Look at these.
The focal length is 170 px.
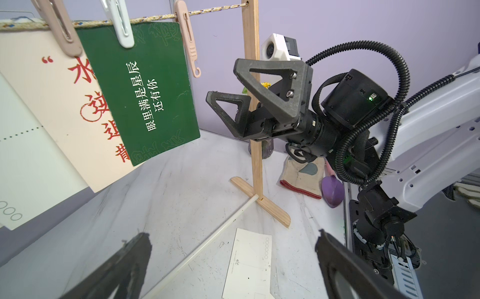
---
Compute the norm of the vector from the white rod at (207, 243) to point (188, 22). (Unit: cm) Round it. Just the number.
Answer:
42
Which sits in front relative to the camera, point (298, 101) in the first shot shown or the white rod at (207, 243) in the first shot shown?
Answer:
point (298, 101) in the first shot shown
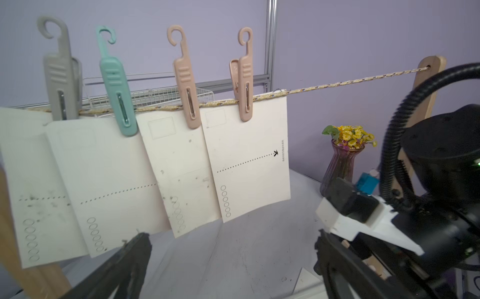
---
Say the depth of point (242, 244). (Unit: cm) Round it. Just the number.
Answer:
50
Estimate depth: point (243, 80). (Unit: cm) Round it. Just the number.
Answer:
16
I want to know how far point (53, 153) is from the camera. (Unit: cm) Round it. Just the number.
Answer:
13
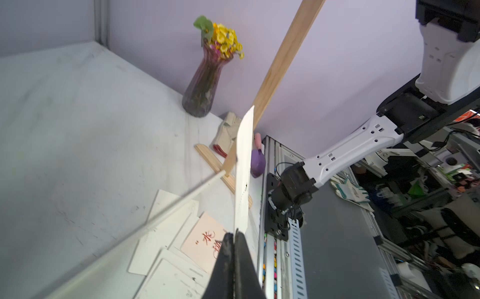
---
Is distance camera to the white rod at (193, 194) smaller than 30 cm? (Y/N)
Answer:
N.
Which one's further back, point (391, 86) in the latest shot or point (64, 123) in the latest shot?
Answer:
point (391, 86) in the latest shot
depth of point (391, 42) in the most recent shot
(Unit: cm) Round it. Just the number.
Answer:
50
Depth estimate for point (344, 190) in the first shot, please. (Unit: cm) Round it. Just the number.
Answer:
54
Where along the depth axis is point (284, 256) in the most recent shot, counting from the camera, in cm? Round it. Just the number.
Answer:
42
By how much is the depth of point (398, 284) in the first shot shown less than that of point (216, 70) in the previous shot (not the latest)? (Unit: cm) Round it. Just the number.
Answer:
27
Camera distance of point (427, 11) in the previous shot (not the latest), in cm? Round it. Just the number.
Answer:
44
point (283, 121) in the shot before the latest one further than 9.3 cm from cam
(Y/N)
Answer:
Y.
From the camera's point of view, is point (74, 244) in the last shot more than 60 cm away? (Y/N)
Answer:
N.
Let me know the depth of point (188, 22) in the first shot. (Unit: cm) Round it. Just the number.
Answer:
20
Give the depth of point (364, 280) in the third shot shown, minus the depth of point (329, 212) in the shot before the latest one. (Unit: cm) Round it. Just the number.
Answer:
33
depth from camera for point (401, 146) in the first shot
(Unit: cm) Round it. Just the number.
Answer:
24
